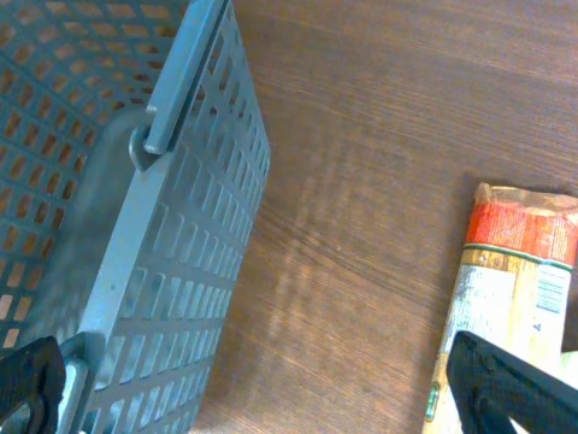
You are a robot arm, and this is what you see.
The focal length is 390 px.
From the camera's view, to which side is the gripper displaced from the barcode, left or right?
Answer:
left
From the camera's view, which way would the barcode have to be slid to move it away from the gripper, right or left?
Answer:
right
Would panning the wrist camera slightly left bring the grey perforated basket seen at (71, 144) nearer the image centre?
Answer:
yes
